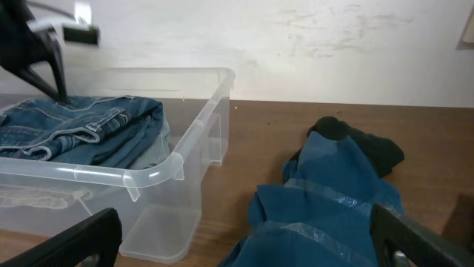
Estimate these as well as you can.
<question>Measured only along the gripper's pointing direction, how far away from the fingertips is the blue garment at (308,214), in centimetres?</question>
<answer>9.9</answer>
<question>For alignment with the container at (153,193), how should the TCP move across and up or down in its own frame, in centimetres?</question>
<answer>left by 6.8, down by 5.8</answer>
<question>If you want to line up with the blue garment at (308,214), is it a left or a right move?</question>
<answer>right</answer>
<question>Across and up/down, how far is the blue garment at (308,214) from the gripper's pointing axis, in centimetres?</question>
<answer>right by 6.7, down by 9.0</answer>
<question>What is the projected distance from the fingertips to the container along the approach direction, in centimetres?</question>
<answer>8.8</answer>
